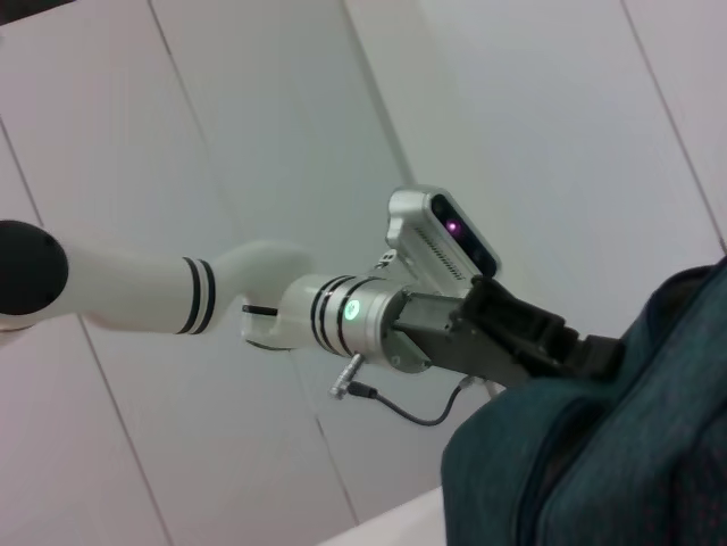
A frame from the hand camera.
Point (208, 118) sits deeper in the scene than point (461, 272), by 1.08 m.
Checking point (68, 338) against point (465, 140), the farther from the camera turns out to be point (68, 338).
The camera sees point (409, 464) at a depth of 1.50 m.
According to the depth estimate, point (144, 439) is 1.46 m from the camera.
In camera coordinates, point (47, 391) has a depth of 1.45 m.
